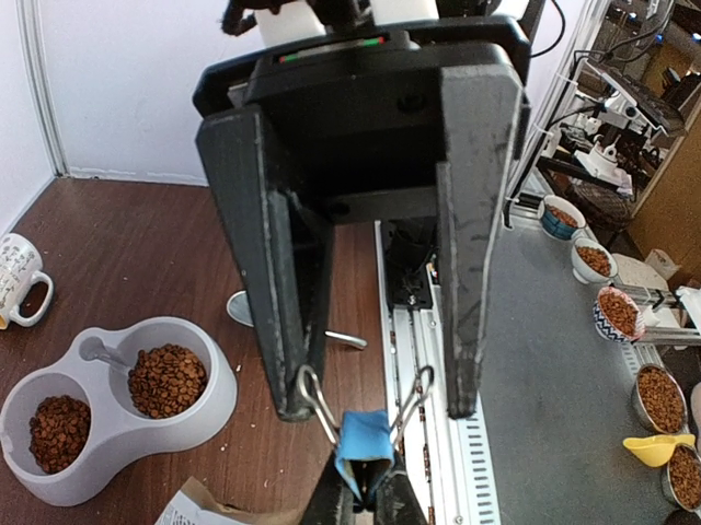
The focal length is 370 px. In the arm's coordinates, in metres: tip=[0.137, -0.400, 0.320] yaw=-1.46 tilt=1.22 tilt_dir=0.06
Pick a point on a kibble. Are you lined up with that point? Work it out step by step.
Kibble: pixel (169, 376)
Going straight down, the gripper lands at: (364, 464)
Gap right in the picture ≈ -0.176 m
Gap up in the picture ≈ 0.144 m
Picture right, in the arm's axes = (cos(yaw), sin(yaw)) = (cos(-1.46), sin(-1.46)) = (0.111, -0.994)
Picture up, in the arm's axes = (-sin(yaw), cos(yaw)) = (0.994, 0.111)
Move = gap right × picture right + gap up × picture up = -0.176 × (0.111, -0.994) + 0.144 × (0.994, 0.111) = (0.124, 0.191) m
Goal = tip + move = (0.137, -0.400) + (0.124, 0.191) = (0.261, -0.209) m
Length of the move = √(0.124² + 0.191²) = 0.228 m
Lined up (within 0.02 m)? 0.228 ≥ 0.02, so no
